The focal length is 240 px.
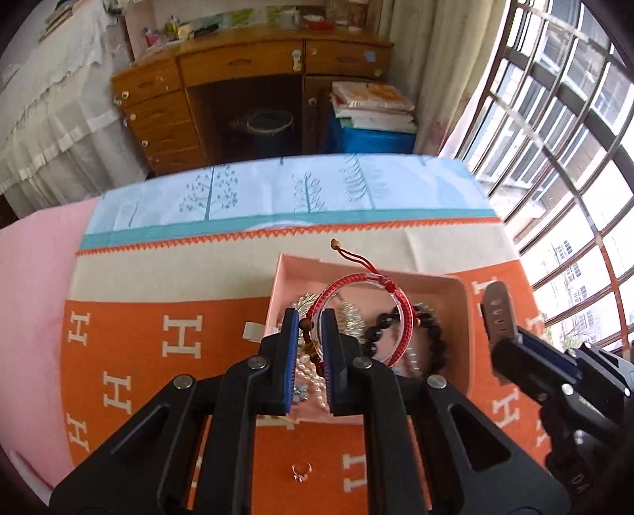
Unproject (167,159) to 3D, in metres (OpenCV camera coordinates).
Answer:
(-0.745, -0.462, 1.043)

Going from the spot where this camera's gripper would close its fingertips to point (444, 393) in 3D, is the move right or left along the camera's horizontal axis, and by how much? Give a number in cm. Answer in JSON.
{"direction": "right", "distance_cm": 4.2}

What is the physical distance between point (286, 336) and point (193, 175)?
316 mm

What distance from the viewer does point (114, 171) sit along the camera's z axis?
888 millimetres

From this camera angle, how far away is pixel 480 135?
664 mm

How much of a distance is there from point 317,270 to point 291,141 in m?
1.110

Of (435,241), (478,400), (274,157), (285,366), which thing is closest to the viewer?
(285,366)

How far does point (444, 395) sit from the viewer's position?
0.056m

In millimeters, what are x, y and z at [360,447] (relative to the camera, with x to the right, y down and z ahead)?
(44, 178, 160)

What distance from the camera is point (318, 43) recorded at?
66.7 cm

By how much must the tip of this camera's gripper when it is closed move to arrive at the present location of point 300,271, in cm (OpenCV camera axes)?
(-0.9, -1.4, 9.0)

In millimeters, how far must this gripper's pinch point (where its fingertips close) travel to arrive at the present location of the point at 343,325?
90

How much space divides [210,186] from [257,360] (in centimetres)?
29.0

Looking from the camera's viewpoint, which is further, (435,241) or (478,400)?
(435,241)

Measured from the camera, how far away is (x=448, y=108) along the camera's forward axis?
50.3 cm

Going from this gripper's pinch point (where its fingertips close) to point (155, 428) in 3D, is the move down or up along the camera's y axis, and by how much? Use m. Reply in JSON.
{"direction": "down", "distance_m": 0.020}

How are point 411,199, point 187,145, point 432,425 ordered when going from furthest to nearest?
point 187,145
point 411,199
point 432,425

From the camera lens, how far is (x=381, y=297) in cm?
23.3

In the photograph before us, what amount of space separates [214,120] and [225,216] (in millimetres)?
1067

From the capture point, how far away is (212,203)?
293 mm

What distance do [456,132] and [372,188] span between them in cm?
48.9

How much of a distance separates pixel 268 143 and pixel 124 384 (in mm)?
1149

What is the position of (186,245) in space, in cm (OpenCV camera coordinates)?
(-14.6, -0.4, 26.0)

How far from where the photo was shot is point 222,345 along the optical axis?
0.677 feet

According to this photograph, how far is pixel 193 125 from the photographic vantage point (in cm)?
91.2

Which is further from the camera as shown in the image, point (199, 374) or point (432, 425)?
point (199, 374)

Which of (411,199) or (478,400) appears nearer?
(478,400)
